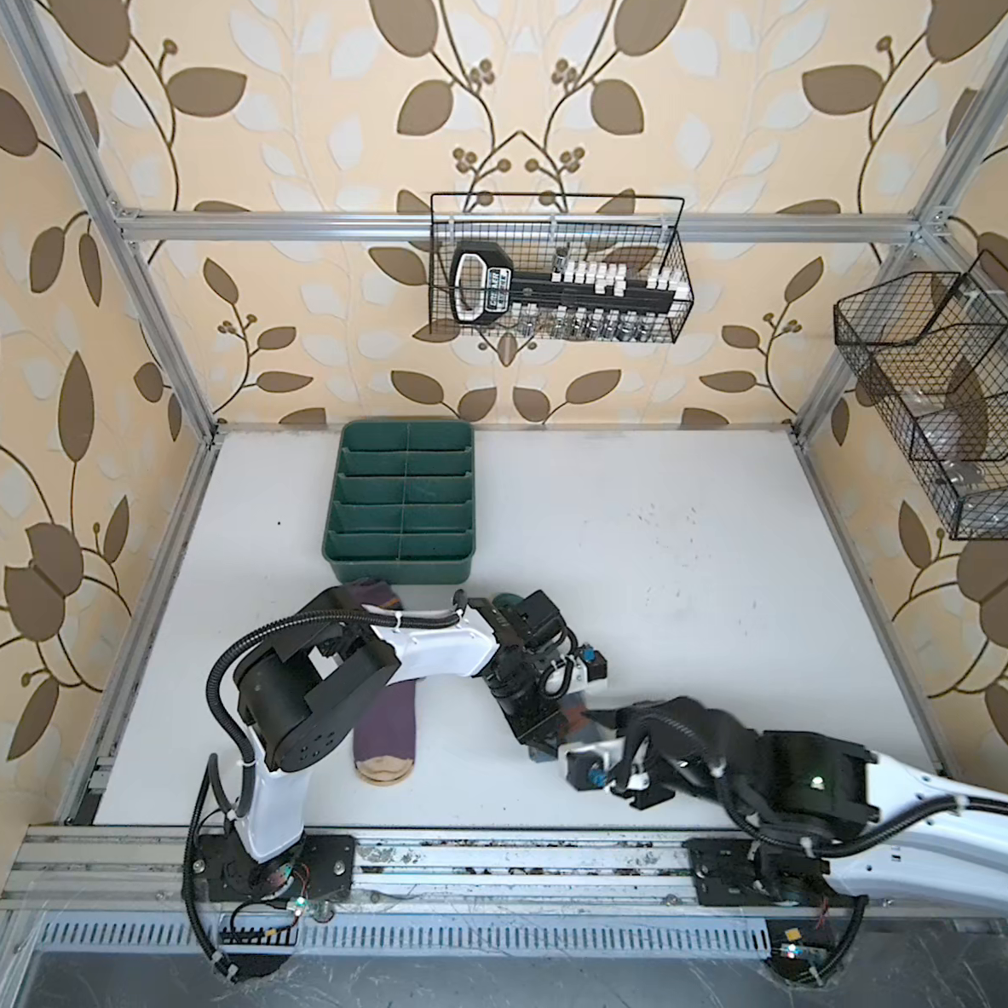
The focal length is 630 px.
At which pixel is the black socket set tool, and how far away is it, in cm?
(486, 288), 85.2 cm
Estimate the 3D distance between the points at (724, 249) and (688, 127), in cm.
20.3
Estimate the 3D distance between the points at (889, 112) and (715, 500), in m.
0.600
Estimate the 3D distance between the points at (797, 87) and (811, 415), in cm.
59.6
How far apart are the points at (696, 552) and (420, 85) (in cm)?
80.3
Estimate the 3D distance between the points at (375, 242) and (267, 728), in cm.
74.2
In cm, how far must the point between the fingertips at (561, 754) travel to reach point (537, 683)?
12.2
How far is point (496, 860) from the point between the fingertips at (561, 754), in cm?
15.0
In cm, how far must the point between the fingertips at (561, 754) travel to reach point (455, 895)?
20.9
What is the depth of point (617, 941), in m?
0.710
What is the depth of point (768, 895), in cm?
72.5
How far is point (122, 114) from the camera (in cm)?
83.3
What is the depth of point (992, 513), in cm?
65.5
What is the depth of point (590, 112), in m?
0.829
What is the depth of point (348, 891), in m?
0.736
